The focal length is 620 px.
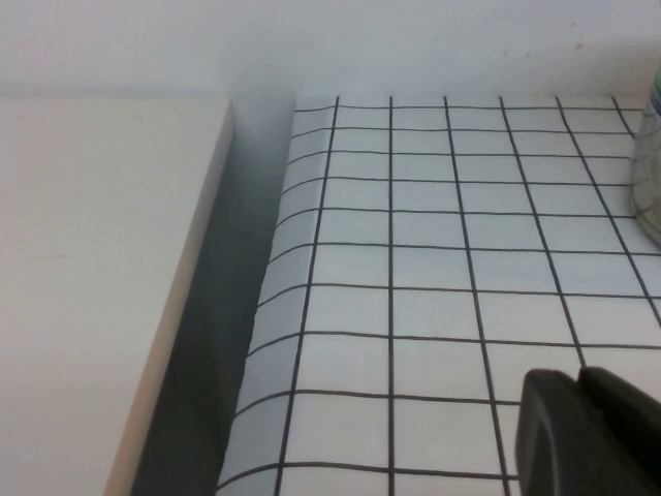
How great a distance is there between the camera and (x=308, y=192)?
46.1 cm

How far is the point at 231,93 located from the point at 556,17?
29.1cm

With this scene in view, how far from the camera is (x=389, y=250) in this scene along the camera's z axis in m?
0.401

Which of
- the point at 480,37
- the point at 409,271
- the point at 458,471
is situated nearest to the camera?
the point at 458,471

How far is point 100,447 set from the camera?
0.999 ft

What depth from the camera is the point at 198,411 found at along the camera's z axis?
0.751m

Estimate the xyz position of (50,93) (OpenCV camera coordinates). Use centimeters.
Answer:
(-26.6, -15.7, 60.5)

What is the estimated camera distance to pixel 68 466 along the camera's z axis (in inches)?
11.69

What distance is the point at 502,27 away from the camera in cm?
53.1

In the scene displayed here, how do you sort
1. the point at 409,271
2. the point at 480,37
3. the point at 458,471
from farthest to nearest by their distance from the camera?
the point at 480,37 → the point at 409,271 → the point at 458,471

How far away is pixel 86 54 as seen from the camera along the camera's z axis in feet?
1.892

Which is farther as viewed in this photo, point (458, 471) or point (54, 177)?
point (54, 177)

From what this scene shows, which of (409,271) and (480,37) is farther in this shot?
(480,37)

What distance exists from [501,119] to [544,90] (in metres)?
0.062

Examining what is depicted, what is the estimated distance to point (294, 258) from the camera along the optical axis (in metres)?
0.404

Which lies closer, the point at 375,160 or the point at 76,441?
the point at 76,441

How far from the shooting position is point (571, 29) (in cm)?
52.8

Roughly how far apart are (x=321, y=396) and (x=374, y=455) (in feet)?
0.137

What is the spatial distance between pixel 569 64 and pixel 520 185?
163 millimetres

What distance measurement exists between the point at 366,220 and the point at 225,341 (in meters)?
0.409

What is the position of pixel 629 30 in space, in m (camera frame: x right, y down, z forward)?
(0.253, -0.189, 0.526)

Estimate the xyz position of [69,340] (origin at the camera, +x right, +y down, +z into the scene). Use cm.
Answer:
(-14.7, 4.8, 35.9)

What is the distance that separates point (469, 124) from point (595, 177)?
116 mm
